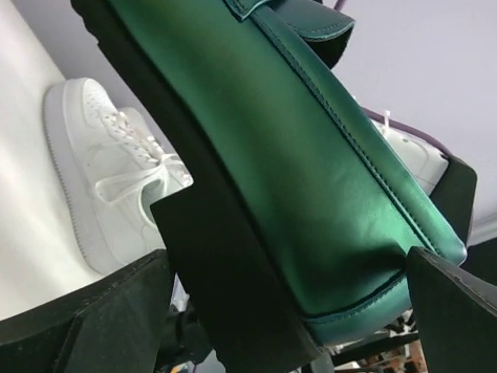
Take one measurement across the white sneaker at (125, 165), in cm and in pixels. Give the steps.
Physical span ≈ 13.3 cm
Edges: (62, 184), (166, 154)
Span in pixels = sqrt((166 - 62)^2 + (184 - 154)^2) = 108 px
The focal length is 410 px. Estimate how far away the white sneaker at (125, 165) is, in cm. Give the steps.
Distance = focal length * physical span / span in pixels = 410 * 13.3 / 108 = 50.5 cm
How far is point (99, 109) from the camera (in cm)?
54.5
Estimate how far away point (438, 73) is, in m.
0.695
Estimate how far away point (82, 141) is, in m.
0.509
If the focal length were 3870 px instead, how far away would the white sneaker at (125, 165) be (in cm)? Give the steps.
Distance = focal length * physical span / span in pixels = 3870 * 13.3 / 108 = 476.6 cm
